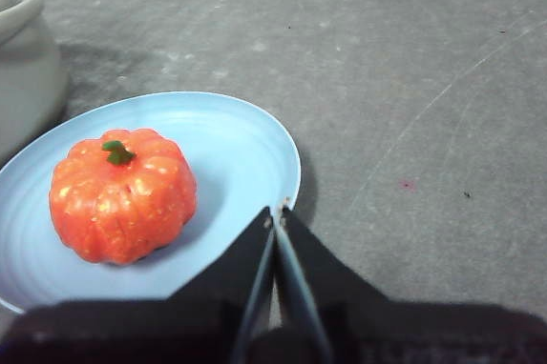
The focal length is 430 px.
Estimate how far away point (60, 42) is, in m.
0.503
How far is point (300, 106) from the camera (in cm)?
36.7
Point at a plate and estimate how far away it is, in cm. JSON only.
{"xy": [240, 145], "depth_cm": 32.0}
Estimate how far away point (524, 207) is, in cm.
26.3
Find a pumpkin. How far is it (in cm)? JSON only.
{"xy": [123, 193], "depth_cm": 22.0}
